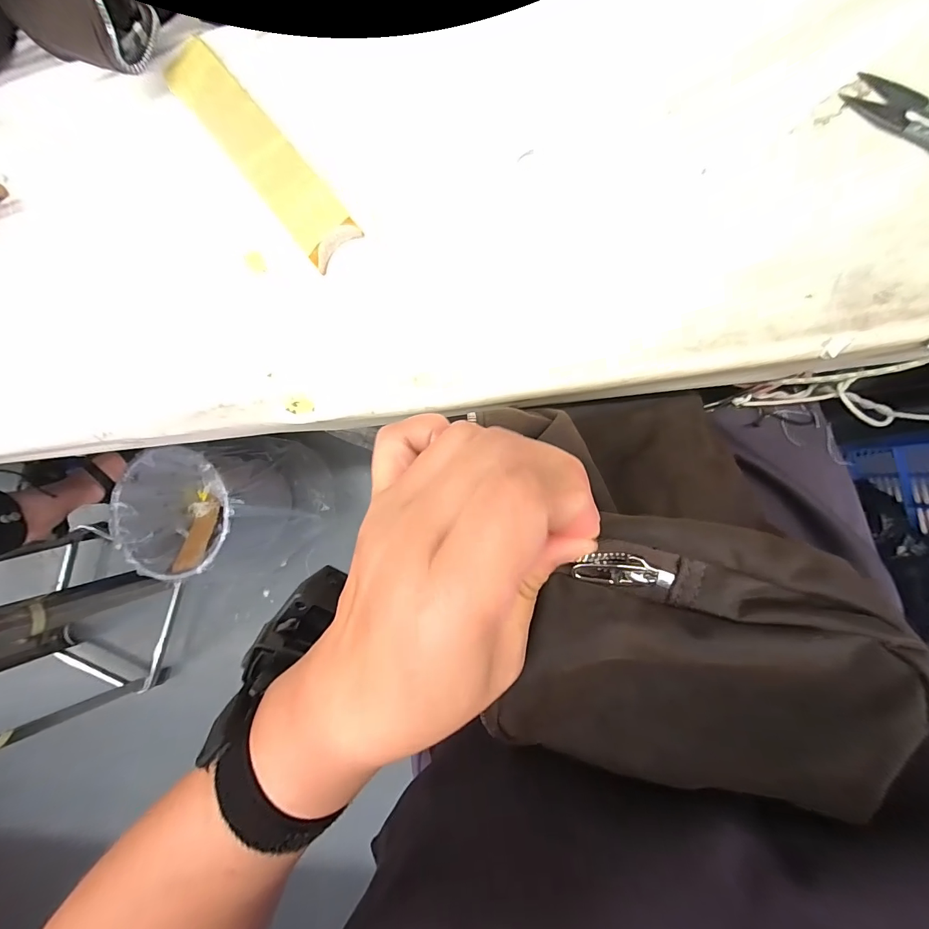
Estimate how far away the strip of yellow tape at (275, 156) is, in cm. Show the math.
Endpoints: (178, 50), (339, 247)
Actual size ~ 15.7 cm
Size in the image = sqrt((339 - 178)**2 + (247 - 50)**2) = 254 px
Focal length ~ 410 px
Depth = focal length * actual size / size in the image = 410 * 15.7 / 254 = 25.3 cm
